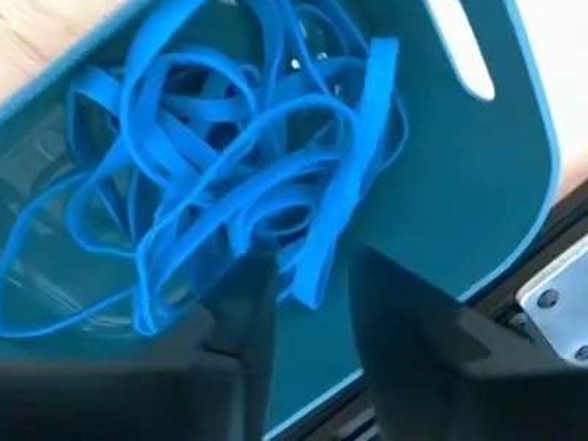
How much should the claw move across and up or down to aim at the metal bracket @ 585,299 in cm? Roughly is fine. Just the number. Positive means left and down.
[-12, 6]
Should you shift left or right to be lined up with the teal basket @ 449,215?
right
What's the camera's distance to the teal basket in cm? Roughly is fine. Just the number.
14
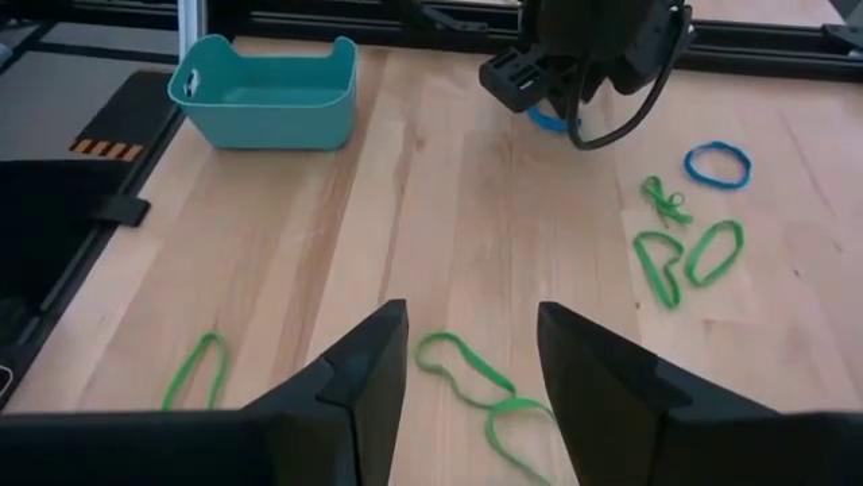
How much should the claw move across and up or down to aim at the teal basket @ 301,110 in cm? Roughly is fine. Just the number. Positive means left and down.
[12, -3]
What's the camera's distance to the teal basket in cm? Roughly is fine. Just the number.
35
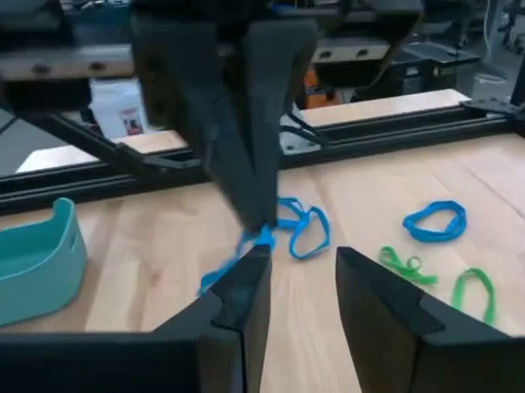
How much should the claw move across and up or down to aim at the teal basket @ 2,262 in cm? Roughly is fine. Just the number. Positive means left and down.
[28, 13]
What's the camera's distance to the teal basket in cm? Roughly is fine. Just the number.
35
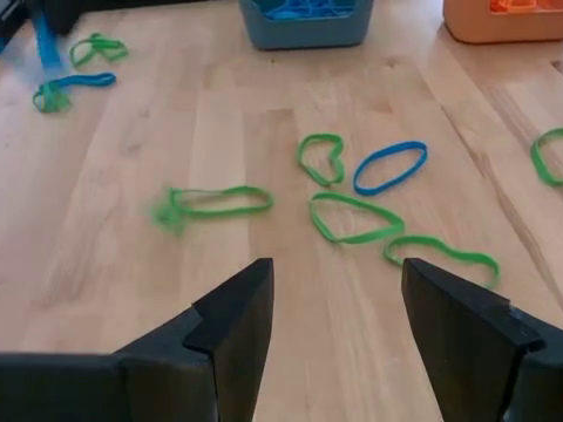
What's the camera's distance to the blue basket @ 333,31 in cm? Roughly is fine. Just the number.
42
